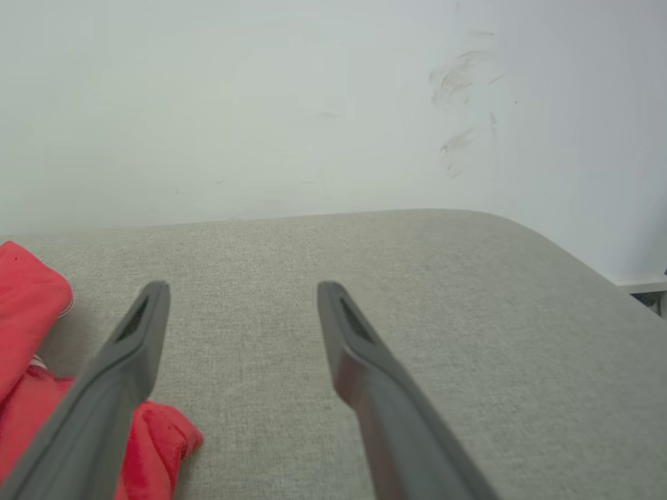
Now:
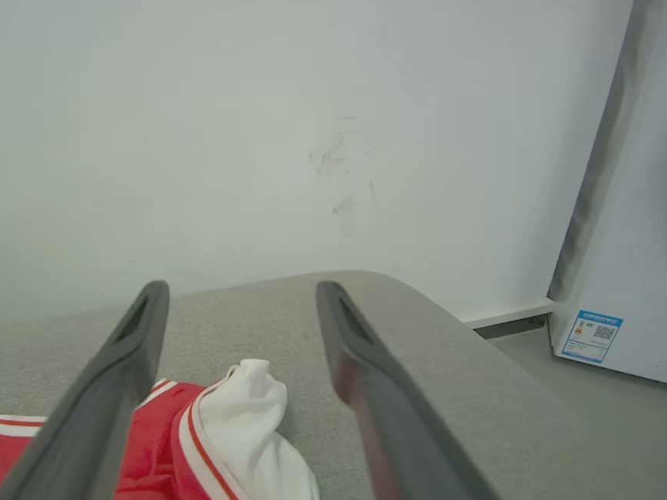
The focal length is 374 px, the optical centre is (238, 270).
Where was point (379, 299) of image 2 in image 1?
[507, 239]
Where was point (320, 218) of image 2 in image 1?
[427, 153]
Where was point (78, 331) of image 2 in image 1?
[175, 240]
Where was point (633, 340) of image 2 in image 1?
out of view
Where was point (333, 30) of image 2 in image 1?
out of view
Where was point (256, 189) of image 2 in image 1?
[361, 113]
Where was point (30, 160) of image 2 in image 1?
[126, 64]
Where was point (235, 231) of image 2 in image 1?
[330, 159]
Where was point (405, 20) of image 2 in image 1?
out of view
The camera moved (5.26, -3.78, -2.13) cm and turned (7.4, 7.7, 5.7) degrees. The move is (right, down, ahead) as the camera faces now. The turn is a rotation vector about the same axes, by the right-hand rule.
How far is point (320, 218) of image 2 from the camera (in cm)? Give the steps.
In image 1: (427, 153)
Lens distortion: small
With the camera's turn undone = (427, 153) rotated by (-7.4, -7.7, -5.7) degrees = (354, 195)
Parallax in x = 354 - 320 = 34 px
Pixels from centre = 354 - 238 = 116 px
Depth = (focal length · move right - pixels from centre · move ahead) / parallax = (374 · 5.26 - 116 · (-2.13)) / 34 = (1967.24 - (-247.08)) / 34 = 2214.32 / 34 = 65.1 cm
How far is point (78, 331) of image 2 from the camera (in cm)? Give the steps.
In image 1: (175, 240)
Lens distortion: small
With the camera's turn undone = (175, 240) rotated by (-7.4, -7.7, -5.7) degrees = (122, 297)
Parallax in x = 122 - 78 = 44 px
Pixels from centre = 122 - 238 = -116 px
Depth = (focal length · move right - pixels from centre · move ahead) / parallax = (374 · 5.26 - (-116) · (-2.13)) / 44 = (1967.24 - 247.08) / 44 = 1720.16 / 44 = 39.1 cm
